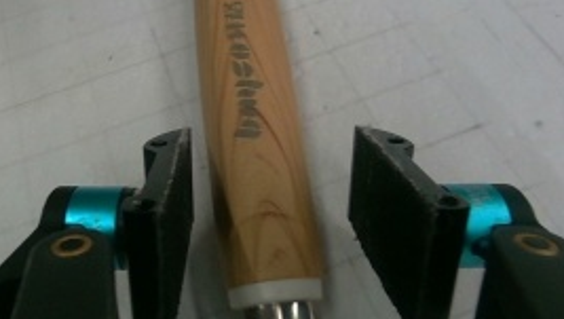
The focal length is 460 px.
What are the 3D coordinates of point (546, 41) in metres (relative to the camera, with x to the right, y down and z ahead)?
(0.075, -0.034, 0.141)

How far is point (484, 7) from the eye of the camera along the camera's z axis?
147mm

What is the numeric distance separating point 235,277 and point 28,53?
0.346ft

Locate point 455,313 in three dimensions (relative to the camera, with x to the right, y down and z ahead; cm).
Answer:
(3.7, 3.3, 10.5)

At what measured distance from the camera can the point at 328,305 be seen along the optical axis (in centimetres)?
10.6

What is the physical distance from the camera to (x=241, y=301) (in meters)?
0.09

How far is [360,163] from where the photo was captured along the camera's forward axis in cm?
9.3

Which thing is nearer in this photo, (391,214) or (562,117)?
(391,214)

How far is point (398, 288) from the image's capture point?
82 millimetres

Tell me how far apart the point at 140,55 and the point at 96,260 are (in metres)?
0.10

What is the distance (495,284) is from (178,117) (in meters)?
0.09

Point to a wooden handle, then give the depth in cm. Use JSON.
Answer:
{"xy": [243, 87], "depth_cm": 10.7}

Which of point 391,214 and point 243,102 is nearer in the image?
point 391,214

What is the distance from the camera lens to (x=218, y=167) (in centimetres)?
10.3

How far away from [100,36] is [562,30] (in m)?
0.14

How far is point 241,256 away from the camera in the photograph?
0.09 m

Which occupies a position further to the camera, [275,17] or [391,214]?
[275,17]

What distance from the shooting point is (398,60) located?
138mm
